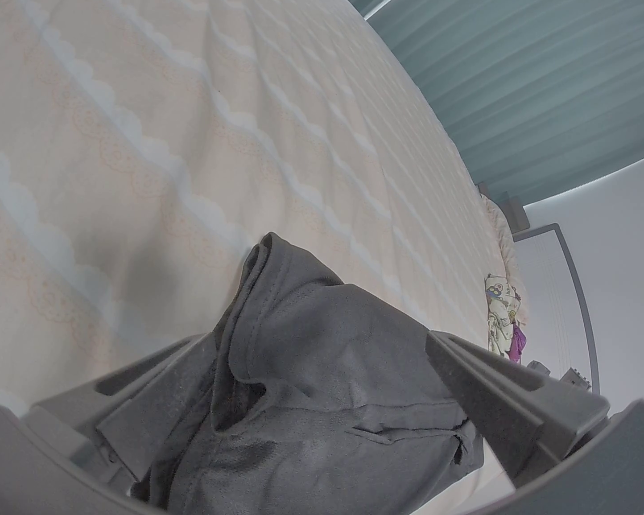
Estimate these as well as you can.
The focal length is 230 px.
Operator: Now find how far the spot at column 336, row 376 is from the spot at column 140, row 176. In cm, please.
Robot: ~18.4 centimetres.
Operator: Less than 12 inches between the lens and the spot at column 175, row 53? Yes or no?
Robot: Yes.
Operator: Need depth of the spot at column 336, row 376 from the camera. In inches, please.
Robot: ~6.5 inches.
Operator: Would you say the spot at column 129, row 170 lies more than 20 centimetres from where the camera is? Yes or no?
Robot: No.
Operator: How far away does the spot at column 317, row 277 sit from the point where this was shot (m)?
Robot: ~0.160 metres.
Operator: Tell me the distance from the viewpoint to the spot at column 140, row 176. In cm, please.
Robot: ~10.5 centimetres.
